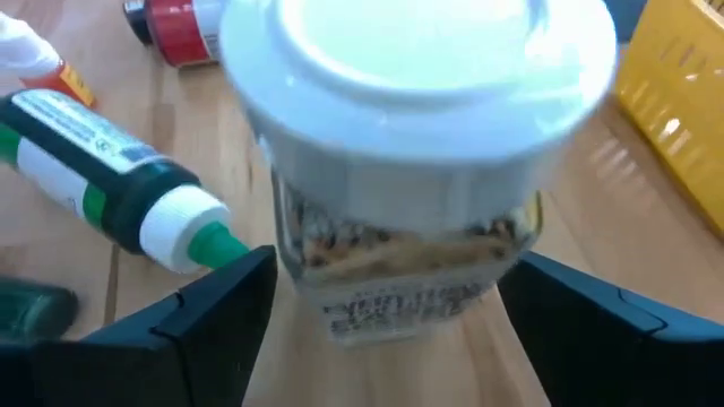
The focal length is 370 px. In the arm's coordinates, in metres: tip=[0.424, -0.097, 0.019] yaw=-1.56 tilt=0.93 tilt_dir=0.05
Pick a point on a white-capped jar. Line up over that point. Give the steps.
White-capped jar: at (419, 100)
Where the gripper would land: (395, 262)
Error right in the picture ≈ -0.001 m
Error up in the picture ≈ -0.014 m (as if seen from straight overhead; perspective puts the point's pixel above the landing spot)
Picture right, in the arm's axes = (cos(yaw), sin(yaw)) = (cos(-1.56), sin(-1.56)) = (0.011, -1.000)
Picture up, in the arm's axes = (-sin(yaw), cos(yaw)) = (1.000, 0.011)
Move = error right × picture right + error up × picture up = -0.001 × (0.011, -1.000) + (-0.014) × (1.000, 0.011) = (-0.014, 0.001) m
Target = tip + move = (0.424, -0.097) + (-0.014, 0.001) = (0.410, -0.096) m
Length of the move = √((-0.014)² + 0.001²) = 0.014 m
Lined up already (within 0.02 m)? 0.014 < 0.02, so yes
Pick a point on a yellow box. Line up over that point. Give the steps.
Yellow box: at (670, 80)
Where the gripper would land: (395, 262)
Error right in the picture ≈ 0.109 m
Error up in the picture ≈ 0.072 m
Picture right, in the arm's axes = (cos(yaw), sin(yaw)) = (cos(-1.56), sin(-1.56)) = (0.011, -1.000)
Picture up, in the arm's axes = (-sin(yaw), cos(yaw)) = (1.000, 0.011)
Move = error right × picture right + error up × picture up = 0.109 × (0.011, -1.000) + 0.072 × (1.000, 0.011) = (0.073, -0.108) m
Target = tip + move = (0.424, -0.097) + (0.073, -0.108) = (0.497, -0.205) m
Length of the move = √(0.073² + (-0.108)²) = 0.130 m
Lined up already (within 0.02 m)? 0.130 ≥ 0.02, so no
